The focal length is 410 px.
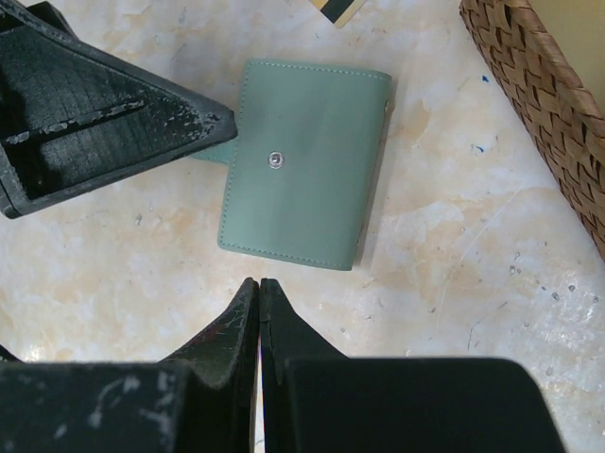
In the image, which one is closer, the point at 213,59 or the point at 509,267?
the point at 509,267

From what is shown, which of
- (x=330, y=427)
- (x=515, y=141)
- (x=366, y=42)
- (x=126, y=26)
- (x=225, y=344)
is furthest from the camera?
(x=126, y=26)

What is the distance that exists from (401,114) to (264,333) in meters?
0.166

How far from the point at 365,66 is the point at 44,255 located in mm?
295

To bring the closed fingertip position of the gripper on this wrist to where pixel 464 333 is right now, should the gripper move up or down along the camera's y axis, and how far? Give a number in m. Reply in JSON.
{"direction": "down", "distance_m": 0.033}

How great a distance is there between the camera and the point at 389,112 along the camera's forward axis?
0.225m

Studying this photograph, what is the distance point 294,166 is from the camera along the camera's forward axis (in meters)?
0.222

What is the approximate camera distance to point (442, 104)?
0.705 feet

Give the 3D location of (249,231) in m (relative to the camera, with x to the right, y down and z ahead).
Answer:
(-0.030, 0.003, 0.225)

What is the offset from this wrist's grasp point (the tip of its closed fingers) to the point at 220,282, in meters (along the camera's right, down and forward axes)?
(-0.039, 0.015, 0.118)

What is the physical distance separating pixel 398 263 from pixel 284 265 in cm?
6.7

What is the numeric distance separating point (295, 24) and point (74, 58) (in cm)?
14.4

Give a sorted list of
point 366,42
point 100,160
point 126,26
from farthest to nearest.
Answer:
1. point 126,26
2. point 366,42
3. point 100,160

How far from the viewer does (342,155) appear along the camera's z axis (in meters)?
0.216

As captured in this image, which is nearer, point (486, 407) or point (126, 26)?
point (486, 407)

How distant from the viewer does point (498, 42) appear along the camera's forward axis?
16.3 centimetres

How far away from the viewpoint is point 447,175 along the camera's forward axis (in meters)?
0.214

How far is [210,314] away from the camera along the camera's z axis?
0.269 m

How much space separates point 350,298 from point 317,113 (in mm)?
104

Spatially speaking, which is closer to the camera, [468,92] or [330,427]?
[330,427]

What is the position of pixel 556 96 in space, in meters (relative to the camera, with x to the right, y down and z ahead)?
(0.084, -0.043, 0.142)

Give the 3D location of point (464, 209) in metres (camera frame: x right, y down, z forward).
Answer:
(0.081, -0.008, 0.212)

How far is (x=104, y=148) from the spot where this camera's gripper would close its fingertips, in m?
0.077

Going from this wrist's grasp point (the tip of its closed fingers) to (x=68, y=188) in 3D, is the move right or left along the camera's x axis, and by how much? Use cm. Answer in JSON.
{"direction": "left", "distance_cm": 6.7}

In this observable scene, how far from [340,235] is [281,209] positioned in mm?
35

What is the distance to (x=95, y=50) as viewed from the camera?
13.7 cm

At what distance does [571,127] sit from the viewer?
141 mm
